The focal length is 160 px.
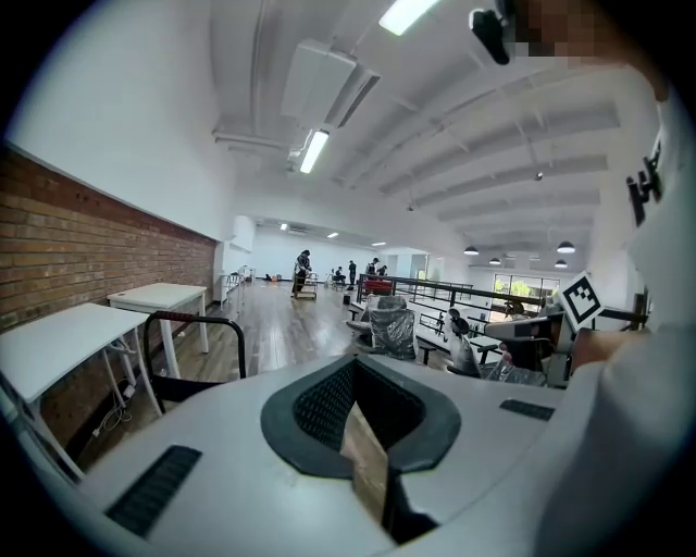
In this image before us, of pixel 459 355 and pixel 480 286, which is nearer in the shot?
pixel 459 355

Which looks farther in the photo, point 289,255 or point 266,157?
point 289,255

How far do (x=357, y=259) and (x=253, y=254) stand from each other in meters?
3.690

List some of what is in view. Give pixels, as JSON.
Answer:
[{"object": "cart handle", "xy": [196, 318]}]

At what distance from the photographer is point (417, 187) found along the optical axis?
3.935 m

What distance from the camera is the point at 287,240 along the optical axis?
5.671m

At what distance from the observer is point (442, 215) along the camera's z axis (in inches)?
192.35

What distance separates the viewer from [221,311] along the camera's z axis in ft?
8.719

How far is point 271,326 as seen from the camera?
2.509 meters

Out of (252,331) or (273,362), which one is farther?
(252,331)

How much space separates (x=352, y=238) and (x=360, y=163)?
274.1cm

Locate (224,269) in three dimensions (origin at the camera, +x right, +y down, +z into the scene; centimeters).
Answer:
(-274.1, -15.6, 304.5)

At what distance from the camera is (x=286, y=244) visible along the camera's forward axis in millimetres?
5677

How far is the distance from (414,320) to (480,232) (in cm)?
579.3

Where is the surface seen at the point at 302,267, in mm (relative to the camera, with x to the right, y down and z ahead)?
(-1473, -288, 4899)

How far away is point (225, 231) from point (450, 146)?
4765mm

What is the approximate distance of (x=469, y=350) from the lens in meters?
1.077

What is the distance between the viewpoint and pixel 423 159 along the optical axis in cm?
281.6
